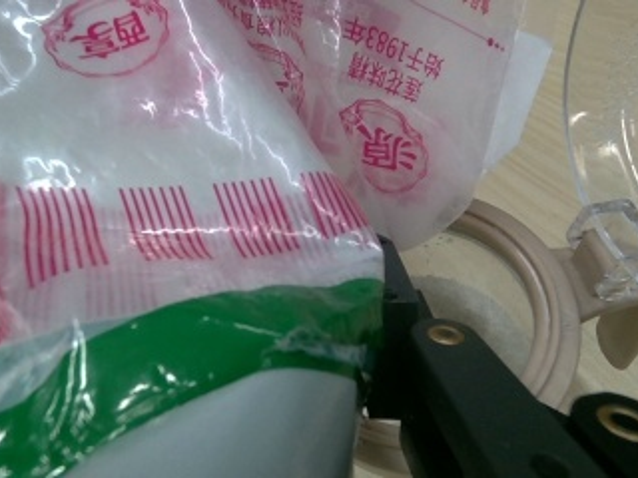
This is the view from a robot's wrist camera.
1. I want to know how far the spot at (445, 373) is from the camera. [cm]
Around 6.3 centimeters
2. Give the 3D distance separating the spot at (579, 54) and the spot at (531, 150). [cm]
Around 16.4 centimeters
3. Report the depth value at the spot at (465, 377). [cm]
Around 6.3 centimeters
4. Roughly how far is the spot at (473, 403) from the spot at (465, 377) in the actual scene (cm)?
Around 0.6 centimeters
